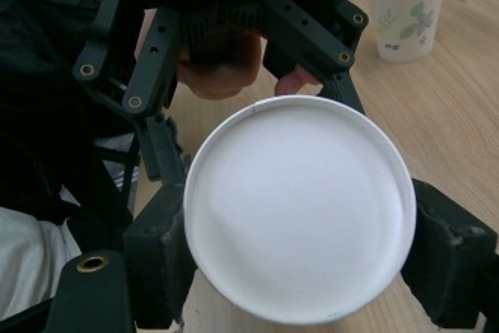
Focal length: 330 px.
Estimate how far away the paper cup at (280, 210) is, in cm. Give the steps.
Physical span ≈ 5.5 cm
Endpoints: (185, 210), (415, 210)
Apparent span = 415 − 185 = 230 px
Depth = focal length × physical span / apparent span = 330 × 5.5 / 230 = 7.9 cm
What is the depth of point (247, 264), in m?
0.078
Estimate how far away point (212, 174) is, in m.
0.082
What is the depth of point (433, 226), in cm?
7.6
